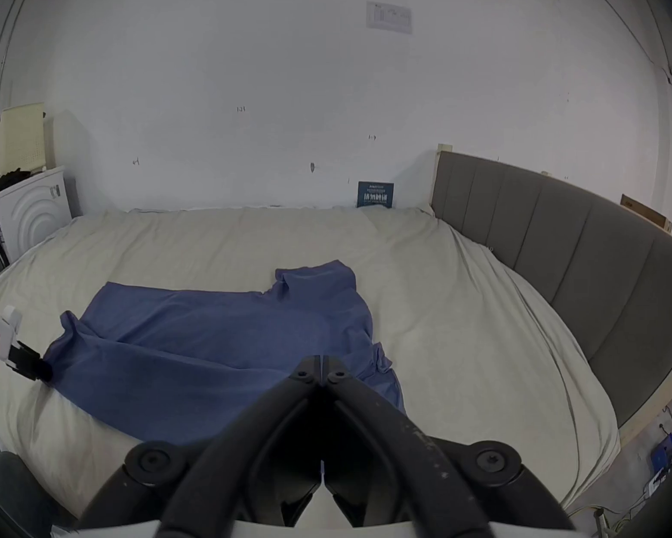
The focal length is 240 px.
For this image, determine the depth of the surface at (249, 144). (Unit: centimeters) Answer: 96.8 cm.
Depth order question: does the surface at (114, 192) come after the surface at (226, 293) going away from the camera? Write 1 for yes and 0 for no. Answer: 1
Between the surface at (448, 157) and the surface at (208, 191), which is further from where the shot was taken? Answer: The surface at (208, 191).
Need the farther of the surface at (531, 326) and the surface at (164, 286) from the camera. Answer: The surface at (164, 286).
